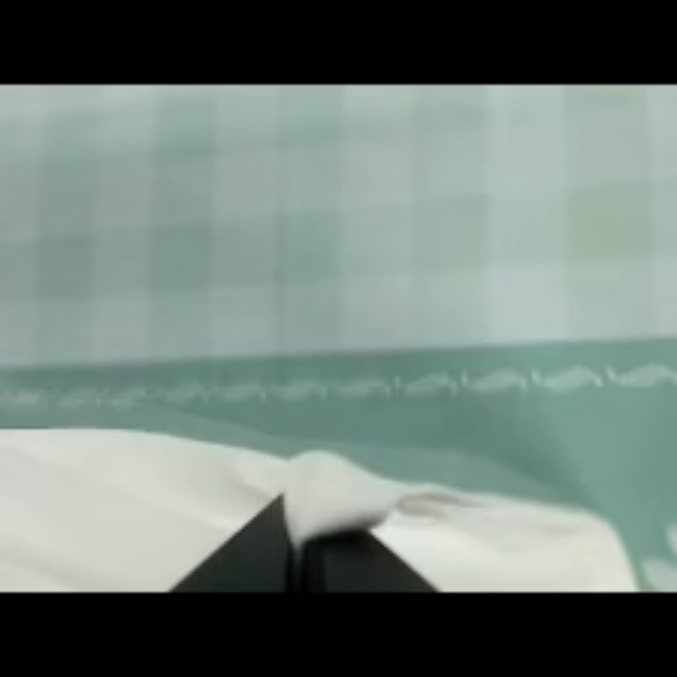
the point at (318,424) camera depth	15.4 in
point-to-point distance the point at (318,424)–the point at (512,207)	6.2 in
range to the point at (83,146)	17.7 in
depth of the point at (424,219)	15.2 in
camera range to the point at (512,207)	14.7 in
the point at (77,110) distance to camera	17.8 in
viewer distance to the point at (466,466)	14.5 in
